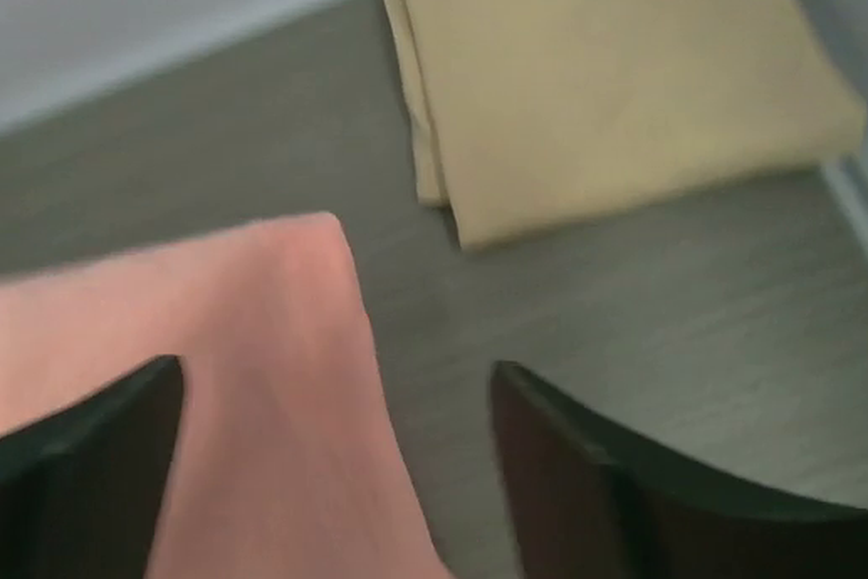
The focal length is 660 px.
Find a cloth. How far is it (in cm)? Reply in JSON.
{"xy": [608, 56], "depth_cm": 41.3}
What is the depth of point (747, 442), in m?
0.359
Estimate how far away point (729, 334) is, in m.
0.377
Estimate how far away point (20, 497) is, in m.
0.078
